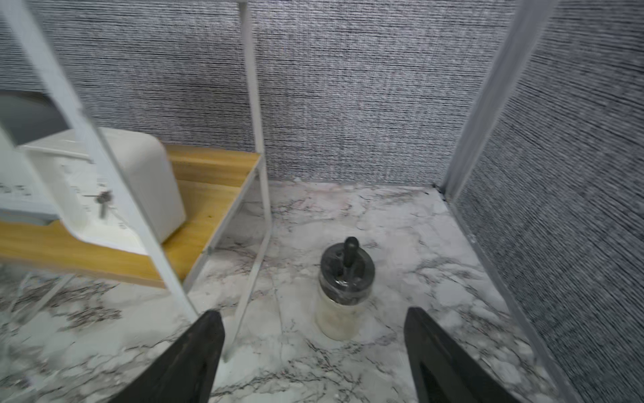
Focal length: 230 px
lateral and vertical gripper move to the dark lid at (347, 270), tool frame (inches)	1.4 right, 3.6 down
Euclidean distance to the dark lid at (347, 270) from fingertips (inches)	6.3
